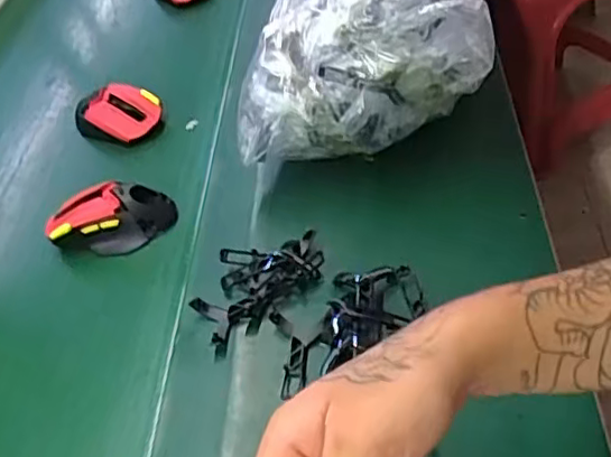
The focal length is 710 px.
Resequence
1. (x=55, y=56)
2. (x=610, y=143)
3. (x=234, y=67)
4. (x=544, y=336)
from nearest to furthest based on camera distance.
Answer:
(x=544, y=336), (x=234, y=67), (x=55, y=56), (x=610, y=143)

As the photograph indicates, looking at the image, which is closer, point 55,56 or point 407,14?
point 407,14

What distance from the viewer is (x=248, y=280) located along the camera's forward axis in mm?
566

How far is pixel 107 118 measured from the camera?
28.84 inches

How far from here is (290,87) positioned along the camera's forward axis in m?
0.59

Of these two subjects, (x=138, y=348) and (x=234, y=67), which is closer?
(x=138, y=348)

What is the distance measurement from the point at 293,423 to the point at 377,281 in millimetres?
238

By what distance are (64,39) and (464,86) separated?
611 millimetres

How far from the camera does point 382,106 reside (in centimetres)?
57.6

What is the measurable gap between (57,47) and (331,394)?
30.67 inches

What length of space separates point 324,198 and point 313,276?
0.11 meters

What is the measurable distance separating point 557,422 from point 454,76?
0.907 feet

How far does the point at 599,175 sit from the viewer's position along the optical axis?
1.54 metres

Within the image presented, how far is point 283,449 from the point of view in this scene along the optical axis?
32.7 centimetres

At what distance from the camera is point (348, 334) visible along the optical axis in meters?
0.51

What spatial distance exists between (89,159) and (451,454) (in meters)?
0.49

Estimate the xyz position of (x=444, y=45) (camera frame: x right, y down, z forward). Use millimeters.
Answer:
(106, -140, 541)

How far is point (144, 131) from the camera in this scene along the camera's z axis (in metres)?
0.73

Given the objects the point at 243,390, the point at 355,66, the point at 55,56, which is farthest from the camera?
the point at 55,56

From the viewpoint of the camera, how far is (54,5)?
1039 mm

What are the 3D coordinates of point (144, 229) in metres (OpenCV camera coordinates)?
(-0.144, 0.001, 0.633)

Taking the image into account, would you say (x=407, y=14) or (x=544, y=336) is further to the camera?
(x=407, y=14)

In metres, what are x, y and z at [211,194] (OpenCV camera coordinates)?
(-0.087, -0.032, 0.656)
